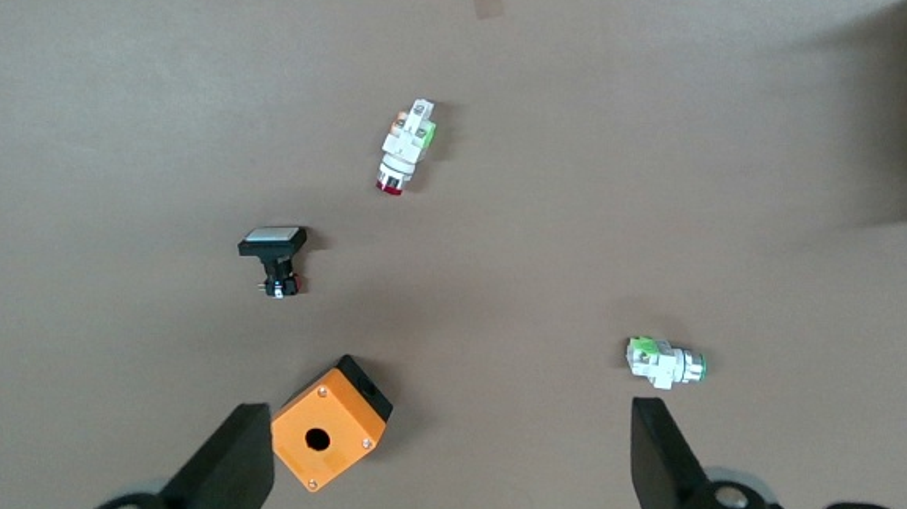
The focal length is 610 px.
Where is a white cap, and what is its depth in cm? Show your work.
Pixel: (274, 256)
Endpoints: (272, 227), (272, 297)
Apparent span = 297 − 227 = 70 px
True span ≈ 6.3 cm
Distance from the camera = focal length × true span ÷ apparent span = 610 × 6.3 ÷ 70 = 54.9 cm
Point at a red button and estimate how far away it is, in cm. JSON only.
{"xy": [406, 146], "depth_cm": 49.7}
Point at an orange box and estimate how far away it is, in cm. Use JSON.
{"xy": [329, 420], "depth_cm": 50.4}
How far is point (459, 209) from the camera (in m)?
0.54
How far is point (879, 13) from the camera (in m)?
0.49
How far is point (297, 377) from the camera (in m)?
0.57
